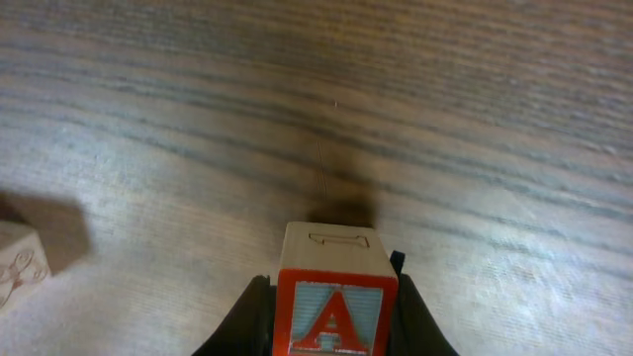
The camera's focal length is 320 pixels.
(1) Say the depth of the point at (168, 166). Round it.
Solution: ~4 inches.
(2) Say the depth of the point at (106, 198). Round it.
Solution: ~5 inches.
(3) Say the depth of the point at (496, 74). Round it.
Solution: ~3 inches.
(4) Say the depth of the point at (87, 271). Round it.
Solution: ~6 inches.
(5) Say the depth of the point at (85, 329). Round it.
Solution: ~6 inches.
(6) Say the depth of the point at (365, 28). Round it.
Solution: ~3 inches.
